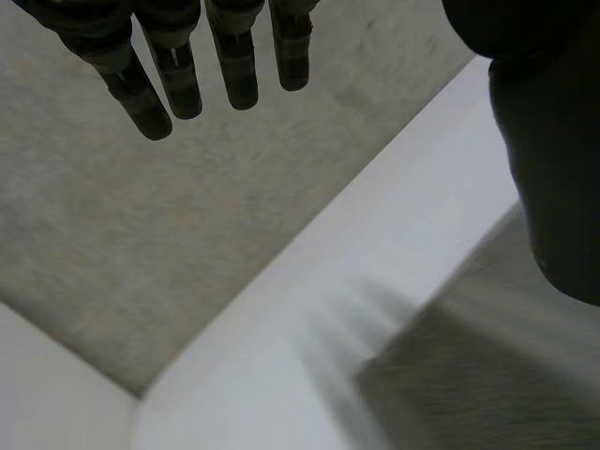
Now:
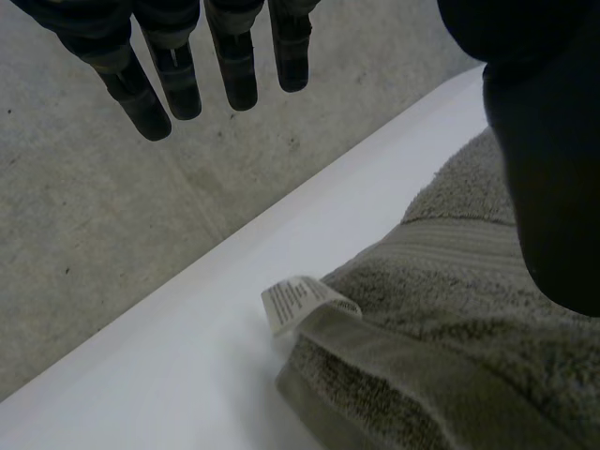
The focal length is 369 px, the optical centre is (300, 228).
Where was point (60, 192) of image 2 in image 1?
[234, 127]
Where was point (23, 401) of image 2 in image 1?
[248, 305]
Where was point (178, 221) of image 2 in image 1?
[334, 141]
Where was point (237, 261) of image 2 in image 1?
[414, 162]
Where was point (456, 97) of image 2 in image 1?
out of view
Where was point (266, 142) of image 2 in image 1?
[406, 47]
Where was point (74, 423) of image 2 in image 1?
[322, 305]
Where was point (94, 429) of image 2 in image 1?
[351, 304]
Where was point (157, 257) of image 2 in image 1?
[321, 177]
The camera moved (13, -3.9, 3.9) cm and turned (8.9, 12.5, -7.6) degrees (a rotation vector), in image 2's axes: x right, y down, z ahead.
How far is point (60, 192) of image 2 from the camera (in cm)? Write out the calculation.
In image 1: (234, 127)
Lens distortion: small
Corrected for the turn = (234, 127) rotated by (-8.9, -12.5, 7.6) degrees = (161, 169)
Parallax in x = 161 - 60 = 101 px
Pixels from centre = 161 - 300 = -139 px
Depth = (focal length * move right - pixels from centre * move ahead) / parallax = (369 * 13 - (-139) * 3.9) / 101 = (4797 - (-542.1)) / 101 = 5339.1 / 101 = 52.9 cm
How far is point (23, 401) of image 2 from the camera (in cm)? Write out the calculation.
In image 1: (248, 305)
Lens distortion: small
Corrected for the turn = (248, 305) rotated by (-8.9, -12.5, 7.6) degrees = (142, 360)
Parallax in x = 142 - 23 = 119 px
Pixels from centre = 142 - 300 = -158 px
Depth = (focal length * move right - pixels from centre * move ahead) / parallax = (369 * 13 - (-158) * 3.9) / 119 = (4797 - (-616.2)) / 119 = 5413.2 / 119 = 45.5 cm
